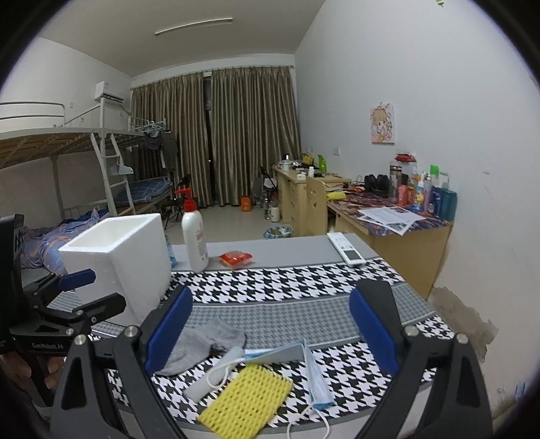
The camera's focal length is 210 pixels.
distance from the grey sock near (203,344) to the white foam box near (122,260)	17.6 centimeters.
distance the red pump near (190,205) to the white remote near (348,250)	40.6 centimeters.
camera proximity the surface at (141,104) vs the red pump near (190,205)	The red pump near (190,205).
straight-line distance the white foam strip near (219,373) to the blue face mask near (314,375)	12.3 centimeters.
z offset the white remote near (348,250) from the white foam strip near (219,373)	29.5 centimeters.
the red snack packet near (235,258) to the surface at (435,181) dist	108.0 centimeters.
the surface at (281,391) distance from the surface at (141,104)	475.0 centimeters.
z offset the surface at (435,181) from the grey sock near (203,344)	57.1 centimeters.
